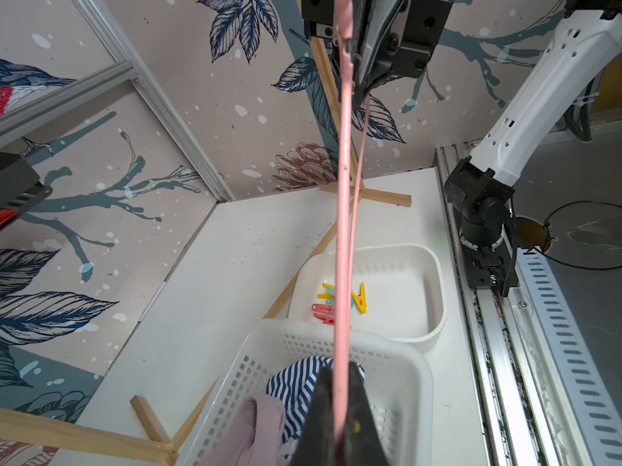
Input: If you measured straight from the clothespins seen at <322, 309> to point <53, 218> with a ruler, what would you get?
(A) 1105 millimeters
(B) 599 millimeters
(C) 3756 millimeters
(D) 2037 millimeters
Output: B
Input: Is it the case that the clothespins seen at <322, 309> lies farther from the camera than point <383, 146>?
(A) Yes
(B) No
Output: B
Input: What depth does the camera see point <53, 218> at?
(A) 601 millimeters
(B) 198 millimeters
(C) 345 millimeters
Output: A
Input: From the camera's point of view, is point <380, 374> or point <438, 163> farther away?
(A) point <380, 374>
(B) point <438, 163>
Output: B
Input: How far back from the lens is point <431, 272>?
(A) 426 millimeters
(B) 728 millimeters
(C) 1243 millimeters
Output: A
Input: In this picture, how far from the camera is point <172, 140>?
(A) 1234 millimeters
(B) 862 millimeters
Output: B
